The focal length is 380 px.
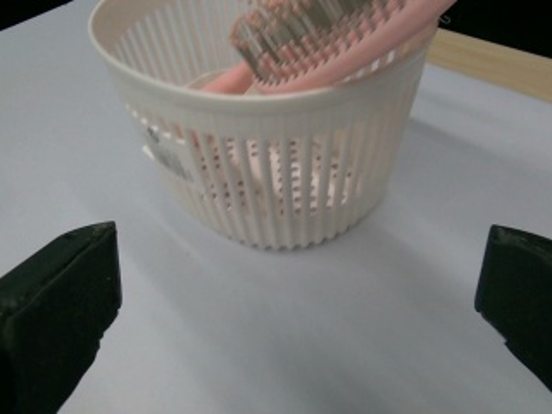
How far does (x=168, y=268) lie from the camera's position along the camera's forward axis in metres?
0.20

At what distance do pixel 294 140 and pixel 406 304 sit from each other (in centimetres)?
9.8

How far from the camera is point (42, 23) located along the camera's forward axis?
0.41 meters

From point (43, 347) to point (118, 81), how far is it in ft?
0.39

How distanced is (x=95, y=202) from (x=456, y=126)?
241mm

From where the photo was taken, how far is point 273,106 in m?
0.12

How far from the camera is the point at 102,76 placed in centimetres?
32.8

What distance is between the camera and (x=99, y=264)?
77 millimetres

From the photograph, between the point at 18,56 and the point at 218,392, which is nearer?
the point at 218,392

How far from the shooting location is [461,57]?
1.105 feet

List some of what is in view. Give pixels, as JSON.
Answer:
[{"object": "basket", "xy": [275, 163]}, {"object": "brush", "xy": [326, 40]}]

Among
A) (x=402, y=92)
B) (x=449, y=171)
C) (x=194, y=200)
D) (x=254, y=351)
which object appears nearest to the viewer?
(x=402, y=92)

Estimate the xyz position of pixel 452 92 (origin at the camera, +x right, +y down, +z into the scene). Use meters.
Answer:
(0.128, -0.083, 0.277)

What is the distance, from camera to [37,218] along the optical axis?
23.1 cm

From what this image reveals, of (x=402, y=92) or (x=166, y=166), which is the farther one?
(x=166, y=166)

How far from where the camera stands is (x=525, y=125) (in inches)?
9.86

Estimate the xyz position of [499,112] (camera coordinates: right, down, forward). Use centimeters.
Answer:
(15.1, -6.4, 25.9)

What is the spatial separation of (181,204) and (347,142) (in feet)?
0.37
